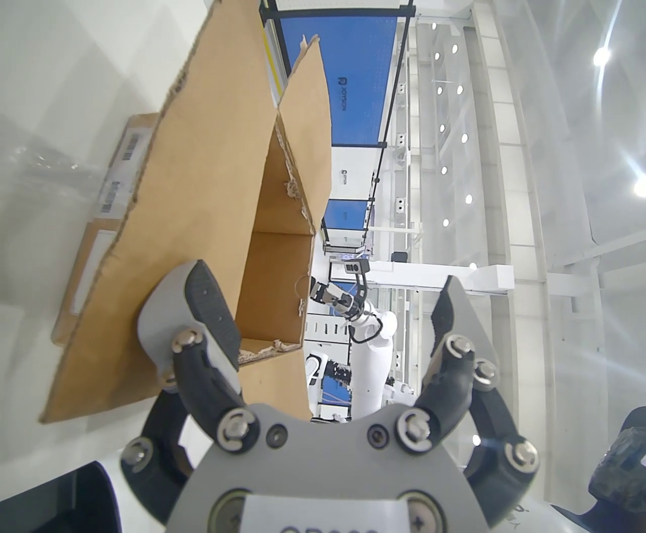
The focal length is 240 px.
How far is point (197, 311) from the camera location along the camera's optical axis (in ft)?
0.28

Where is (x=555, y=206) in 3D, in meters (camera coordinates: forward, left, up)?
(4.038, -4.001, 1.058)

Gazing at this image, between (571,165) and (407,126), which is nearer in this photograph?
(571,165)

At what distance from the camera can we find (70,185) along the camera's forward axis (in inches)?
7.51

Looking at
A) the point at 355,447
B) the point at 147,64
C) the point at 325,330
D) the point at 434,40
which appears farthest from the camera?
the point at 434,40

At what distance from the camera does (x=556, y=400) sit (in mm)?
4040

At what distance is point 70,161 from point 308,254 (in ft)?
1.22

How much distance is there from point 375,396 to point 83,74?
77.2 cm

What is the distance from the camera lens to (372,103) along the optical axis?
242.8cm

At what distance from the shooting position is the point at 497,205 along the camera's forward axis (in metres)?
4.79

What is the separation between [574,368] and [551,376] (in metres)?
0.39

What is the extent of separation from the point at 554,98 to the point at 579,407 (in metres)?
5.35

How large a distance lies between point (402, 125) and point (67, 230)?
7.27 m

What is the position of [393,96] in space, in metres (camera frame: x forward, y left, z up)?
(2.334, -0.632, 1.690)

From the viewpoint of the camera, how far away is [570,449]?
3588 mm

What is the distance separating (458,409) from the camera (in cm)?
6.5

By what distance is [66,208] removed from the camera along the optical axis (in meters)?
0.19

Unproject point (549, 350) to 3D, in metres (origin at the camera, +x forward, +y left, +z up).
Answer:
(4.180, -4.034, -1.545)

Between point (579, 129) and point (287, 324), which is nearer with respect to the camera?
point (287, 324)

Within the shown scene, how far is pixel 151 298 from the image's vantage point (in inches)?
3.39

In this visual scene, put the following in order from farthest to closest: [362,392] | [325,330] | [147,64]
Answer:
[325,330] > [362,392] > [147,64]

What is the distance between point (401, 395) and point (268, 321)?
2113mm

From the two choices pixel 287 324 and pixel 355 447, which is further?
pixel 287 324
